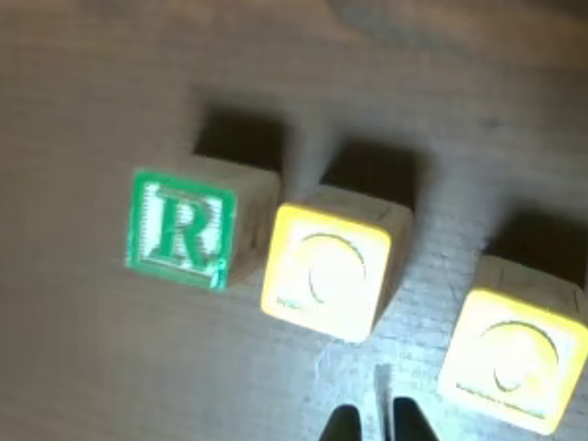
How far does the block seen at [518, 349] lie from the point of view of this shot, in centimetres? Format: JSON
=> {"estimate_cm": 14.8}
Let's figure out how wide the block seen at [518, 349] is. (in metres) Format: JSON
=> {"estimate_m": 0.029}
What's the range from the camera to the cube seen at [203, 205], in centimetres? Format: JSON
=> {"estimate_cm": 16.2}
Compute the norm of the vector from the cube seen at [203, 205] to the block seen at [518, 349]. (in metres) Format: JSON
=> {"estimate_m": 0.085}
